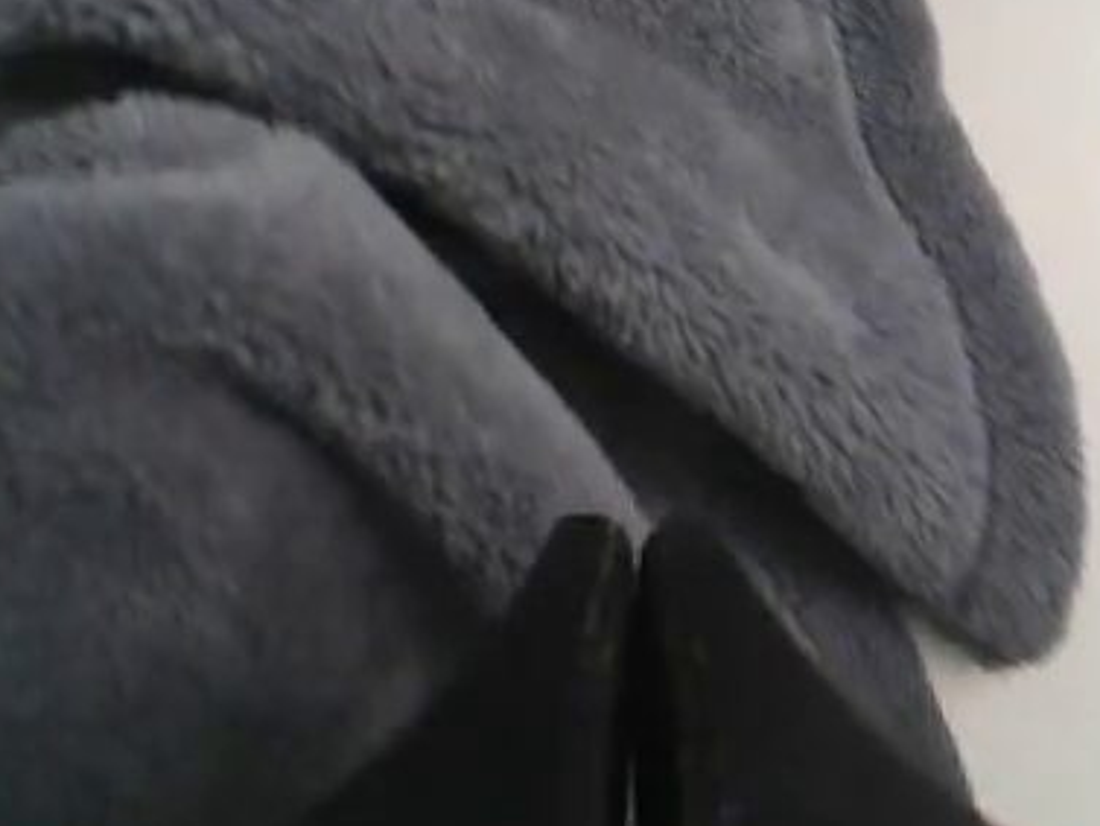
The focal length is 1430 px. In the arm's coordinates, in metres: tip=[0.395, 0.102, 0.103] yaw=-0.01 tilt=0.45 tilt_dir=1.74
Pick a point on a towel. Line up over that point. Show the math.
Towel: at (316, 121)
Where the gripper would land: (670, 567)
Offset right in the picture ≈ -0.043 m
Offset up in the picture ≈ 0.060 m
Picture right, in the arm's axes = (cos(yaw), sin(yaw)) = (cos(-0.01), sin(-0.01)) = (1.000, -0.010)
Picture up, in the arm's axes = (-sin(yaw), cos(yaw)) = (0.010, 1.000)
Move = offset right × picture right + offset up × picture up = -0.043 × (1.000, -0.010) + 0.060 × (0.010, 1.000) = (-0.042, 0.060) m
Goal = tip + move = (0.395, 0.102) + (-0.042, 0.060) = (0.353, 0.162) m
Length of the move = √((-0.042)² + 0.060²) = 0.073 m
Lined up before the move (within 0.02 m)? 0.073 ≥ 0.02, so no
